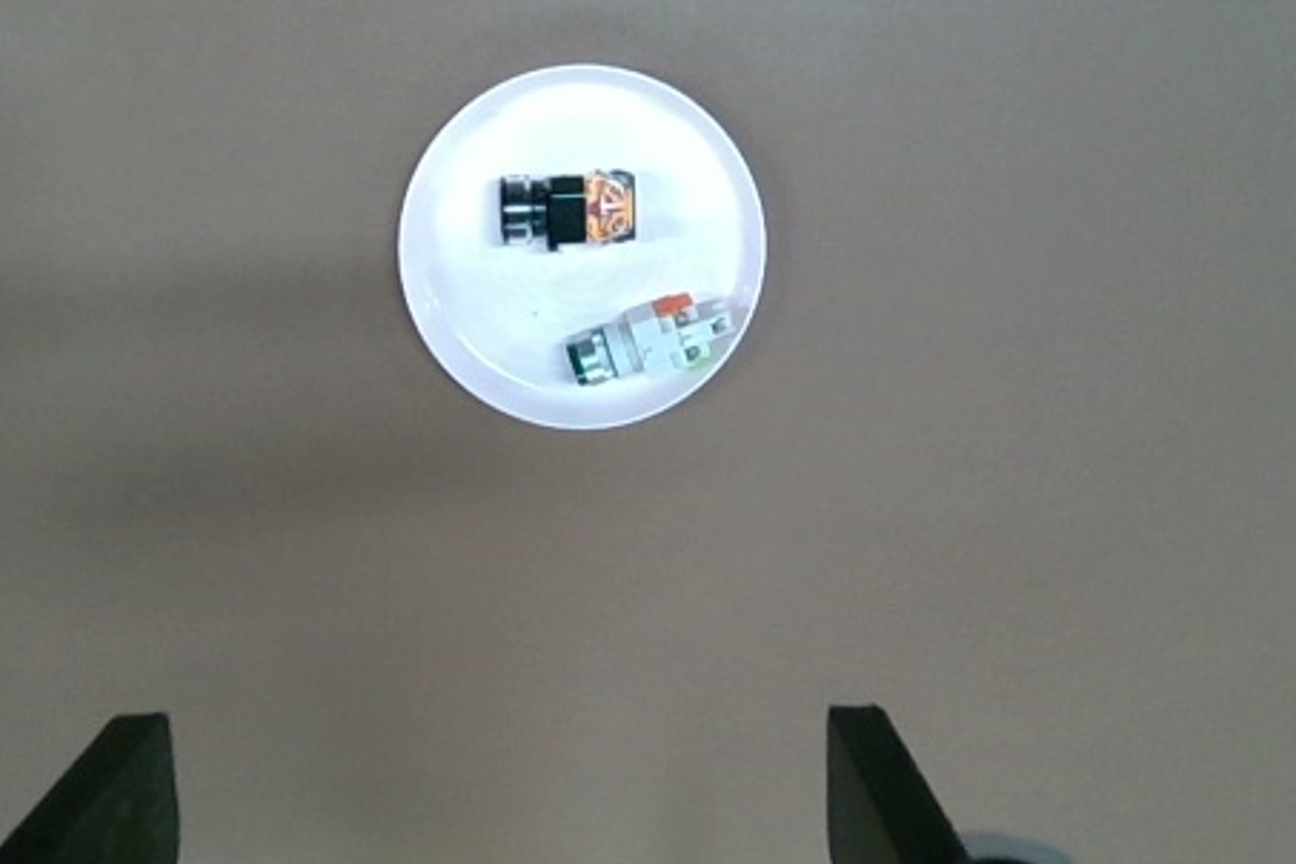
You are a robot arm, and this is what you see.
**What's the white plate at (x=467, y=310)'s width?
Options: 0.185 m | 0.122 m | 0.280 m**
0.185 m

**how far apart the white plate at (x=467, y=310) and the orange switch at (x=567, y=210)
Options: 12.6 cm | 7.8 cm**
7.8 cm

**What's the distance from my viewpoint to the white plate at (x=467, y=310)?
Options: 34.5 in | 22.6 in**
22.6 in

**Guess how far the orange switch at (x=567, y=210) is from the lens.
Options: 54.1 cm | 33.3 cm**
54.1 cm

